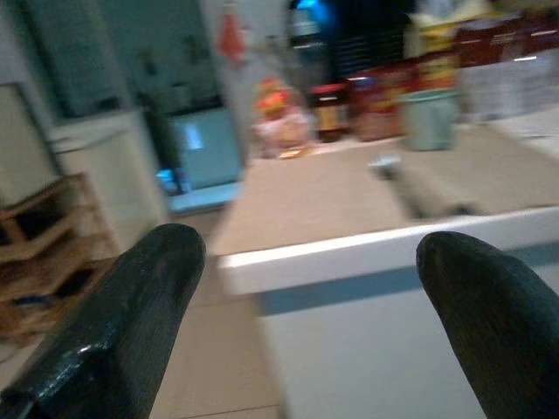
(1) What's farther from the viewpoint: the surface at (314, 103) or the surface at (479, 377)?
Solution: The surface at (314, 103) is the more distant one.
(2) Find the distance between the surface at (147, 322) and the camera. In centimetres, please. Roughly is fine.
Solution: Approximately 7 centimeters.
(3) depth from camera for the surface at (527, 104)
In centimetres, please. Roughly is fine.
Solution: Looks like 62 centimeters.
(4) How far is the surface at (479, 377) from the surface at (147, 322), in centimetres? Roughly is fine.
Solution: They're about 7 centimeters apart.
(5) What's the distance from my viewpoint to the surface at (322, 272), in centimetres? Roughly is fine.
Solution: I'd estimate 33 centimeters.
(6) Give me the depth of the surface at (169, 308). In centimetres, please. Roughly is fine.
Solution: About 8 centimeters from the camera.
